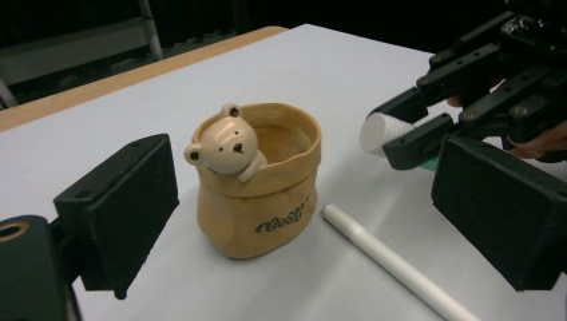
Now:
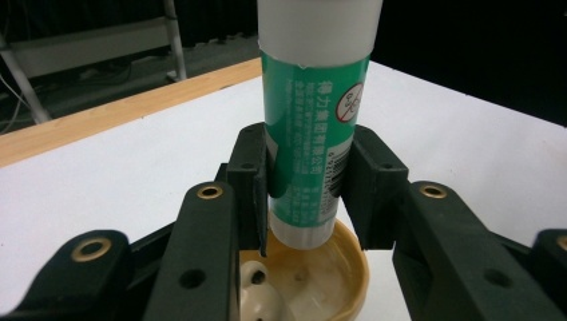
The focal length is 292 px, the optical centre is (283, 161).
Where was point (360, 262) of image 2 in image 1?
[317, 130]
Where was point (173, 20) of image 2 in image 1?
[149, 20]
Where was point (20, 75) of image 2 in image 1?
[1, 83]
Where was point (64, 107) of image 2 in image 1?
hidden
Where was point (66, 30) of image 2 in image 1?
[41, 36]
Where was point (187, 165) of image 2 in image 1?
[178, 116]
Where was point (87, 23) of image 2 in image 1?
[62, 28]
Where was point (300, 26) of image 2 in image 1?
out of view
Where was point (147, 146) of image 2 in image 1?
[140, 106]
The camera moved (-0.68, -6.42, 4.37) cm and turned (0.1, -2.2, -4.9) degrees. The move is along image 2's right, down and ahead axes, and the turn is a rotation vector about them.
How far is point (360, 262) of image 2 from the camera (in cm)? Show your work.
Same point in image 1: (317, 130)
Lens distortion: small
With the camera's turn undone = (317, 130) rotated by (-0.1, 2.2, 4.9) degrees = (331, 134)
Parallax in y = 134 − 262 = -128 px
Pixels from centre = 134 − 161 = -27 px
Depth = (focal length × move down − pixels from centre × move ahead) / parallax = (292 × (-6.42) − (-27) × 4.37) / (-128) = (-1874.64 − (-117.99)) / (-128) = -1756.65 / (-128) = 13.7 cm
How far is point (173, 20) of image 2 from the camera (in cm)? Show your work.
Same point in image 1: (149, 20)
Lens distortion: small
With the camera's turn undone = (149, 20) rotated by (-0.1, 2.2, 4.9) degrees = (175, 13)
Parallax in y = 13 − 20 = -7 px, too small to triangulate
Depth ≈ 157.8 cm
